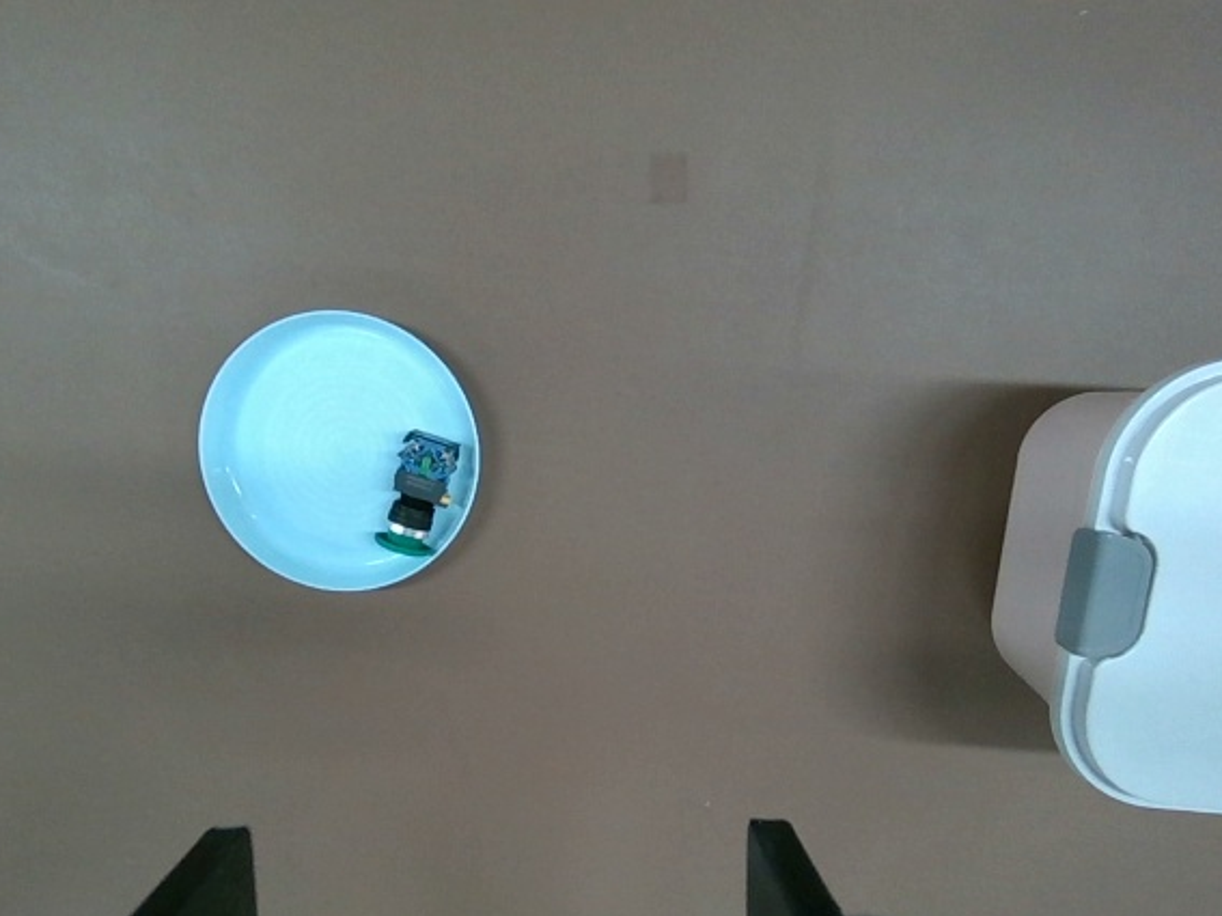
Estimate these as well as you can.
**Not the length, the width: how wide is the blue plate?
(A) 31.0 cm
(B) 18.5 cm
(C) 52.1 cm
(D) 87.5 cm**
B

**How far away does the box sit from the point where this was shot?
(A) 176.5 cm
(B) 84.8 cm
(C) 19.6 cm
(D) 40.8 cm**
D

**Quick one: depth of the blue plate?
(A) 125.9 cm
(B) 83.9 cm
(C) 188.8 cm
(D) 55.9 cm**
D

